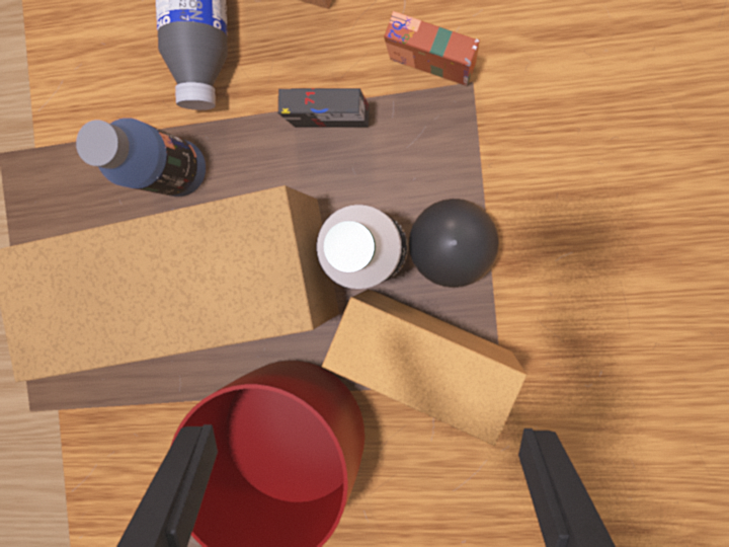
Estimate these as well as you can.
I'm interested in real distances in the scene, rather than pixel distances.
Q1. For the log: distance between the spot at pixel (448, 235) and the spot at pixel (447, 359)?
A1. 8.3 centimeters.

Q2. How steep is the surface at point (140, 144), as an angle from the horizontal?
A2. 62 deg.

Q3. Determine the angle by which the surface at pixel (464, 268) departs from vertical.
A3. 53 deg.

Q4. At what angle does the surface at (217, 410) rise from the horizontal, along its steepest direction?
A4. 88 deg.

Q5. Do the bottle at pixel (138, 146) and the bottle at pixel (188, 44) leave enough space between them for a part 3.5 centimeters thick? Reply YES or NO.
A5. NO.

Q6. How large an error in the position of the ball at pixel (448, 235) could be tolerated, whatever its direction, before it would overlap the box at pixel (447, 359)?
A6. 2.8 centimeters.

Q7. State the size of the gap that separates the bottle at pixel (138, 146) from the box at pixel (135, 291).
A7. 2.6 centimeters.

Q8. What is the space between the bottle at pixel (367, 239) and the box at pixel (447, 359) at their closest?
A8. 0.6 centimeters.

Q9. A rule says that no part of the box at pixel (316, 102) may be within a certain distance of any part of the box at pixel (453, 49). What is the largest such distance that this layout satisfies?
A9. 3.9 centimeters.

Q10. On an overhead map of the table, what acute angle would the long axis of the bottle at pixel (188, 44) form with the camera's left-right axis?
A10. 88 deg.

